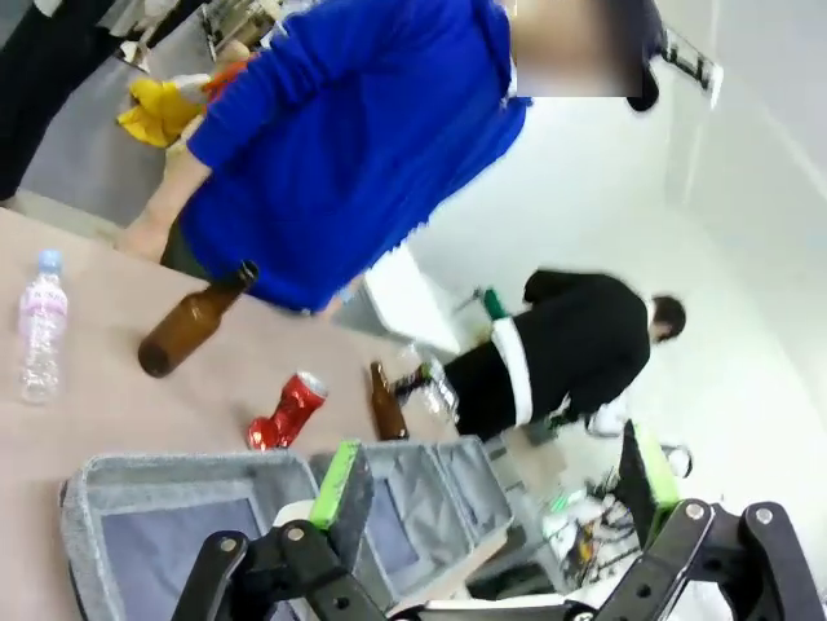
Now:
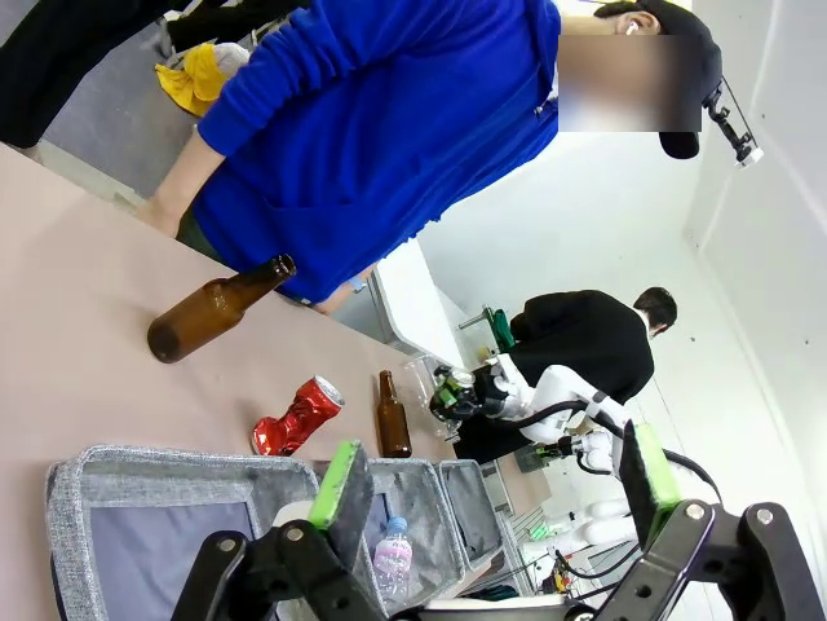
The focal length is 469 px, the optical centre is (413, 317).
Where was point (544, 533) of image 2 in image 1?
[564, 504]
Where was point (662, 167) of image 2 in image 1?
[632, 129]
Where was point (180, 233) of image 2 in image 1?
[164, 257]
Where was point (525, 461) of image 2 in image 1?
[535, 436]
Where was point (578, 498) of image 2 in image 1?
[594, 466]
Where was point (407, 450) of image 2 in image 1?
[405, 435]
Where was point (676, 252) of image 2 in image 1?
[659, 211]
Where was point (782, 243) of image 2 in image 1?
[761, 188]
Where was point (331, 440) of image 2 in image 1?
[322, 432]
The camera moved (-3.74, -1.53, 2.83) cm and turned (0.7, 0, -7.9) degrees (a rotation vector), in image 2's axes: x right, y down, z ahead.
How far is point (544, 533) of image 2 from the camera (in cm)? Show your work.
Same point in image 1: (564, 504)
Lens distortion: too large to triangulate
Estimated depth ≈ 214.5 cm
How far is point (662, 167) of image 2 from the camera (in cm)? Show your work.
Same point in image 1: (632, 129)
Lens distortion: too large to triangulate
Estimated depth ≈ 280.5 cm
